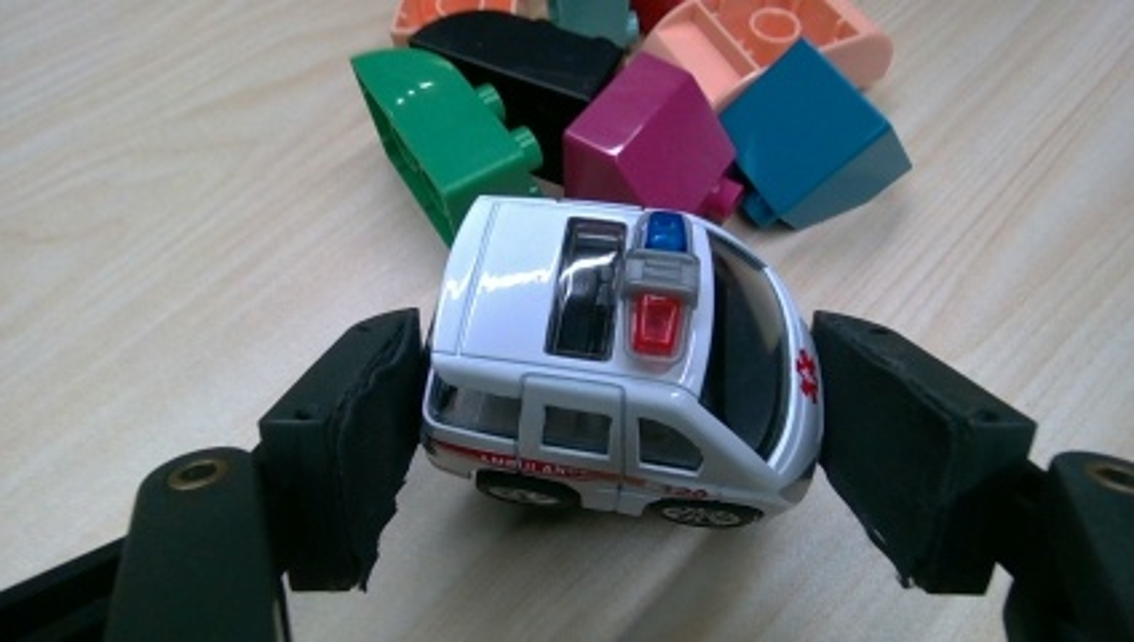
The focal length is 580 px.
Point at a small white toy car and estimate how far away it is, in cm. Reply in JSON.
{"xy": [624, 397], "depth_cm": 7.1}
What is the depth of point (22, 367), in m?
0.134
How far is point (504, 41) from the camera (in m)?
0.135
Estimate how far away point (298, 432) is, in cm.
6.5
